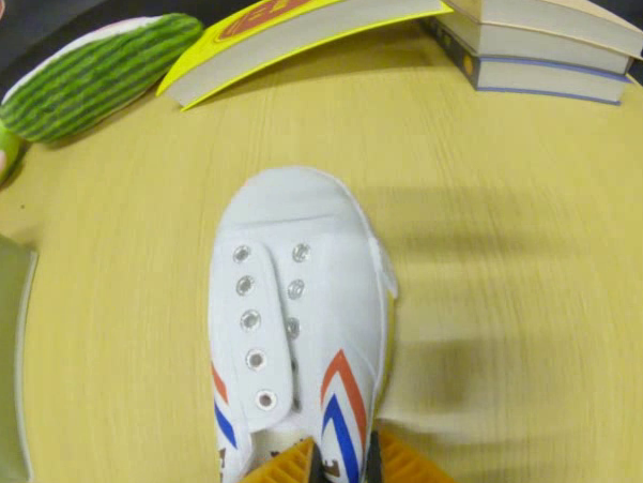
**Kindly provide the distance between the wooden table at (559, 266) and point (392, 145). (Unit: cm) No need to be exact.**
approx 14 centimeters

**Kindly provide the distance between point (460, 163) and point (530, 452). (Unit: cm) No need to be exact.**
approx 20 centimeters

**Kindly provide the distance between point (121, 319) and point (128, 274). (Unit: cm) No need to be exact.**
approx 4 centimeters

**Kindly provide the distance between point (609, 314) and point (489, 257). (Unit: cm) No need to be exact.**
approx 9 centimeters

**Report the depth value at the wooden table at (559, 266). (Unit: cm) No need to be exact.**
16 centimeters.

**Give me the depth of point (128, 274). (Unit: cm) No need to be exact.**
Roughly 22 centimeters.

